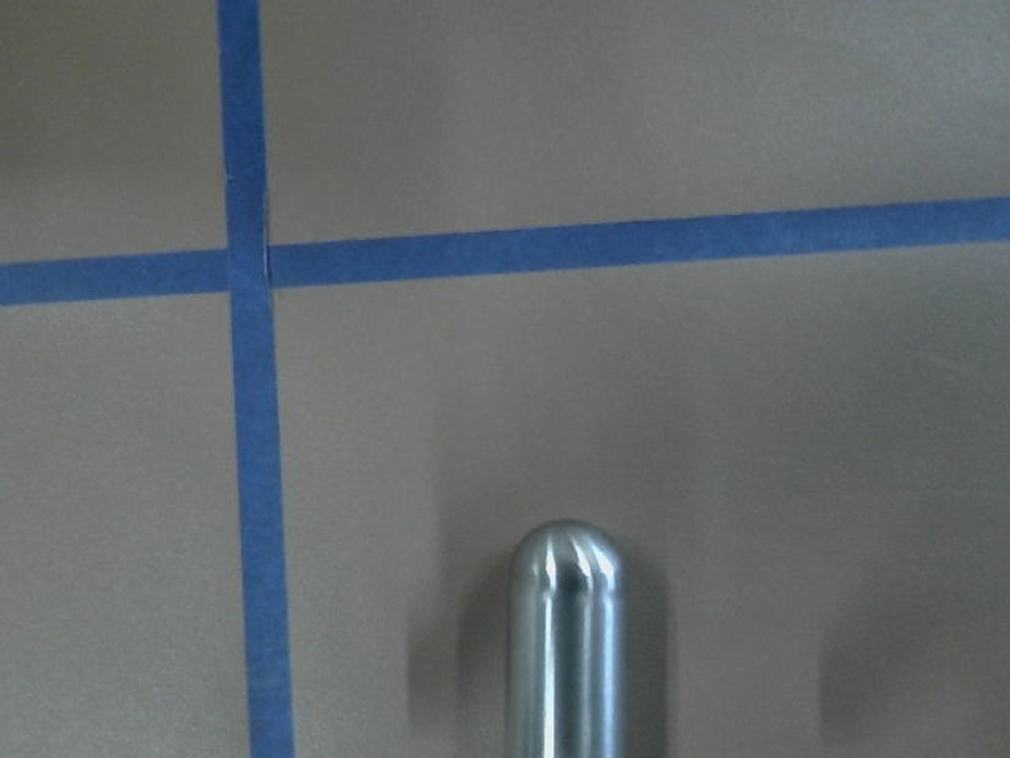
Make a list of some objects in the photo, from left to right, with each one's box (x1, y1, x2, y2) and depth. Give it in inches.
1. blue tape: [0, 250, 227, 306]; 6.6 in
2. blue tape: [218, 0, 294, 758]; 6.5 in
3. blue tape: [270, 197, 1010, 287]; 6.3 in

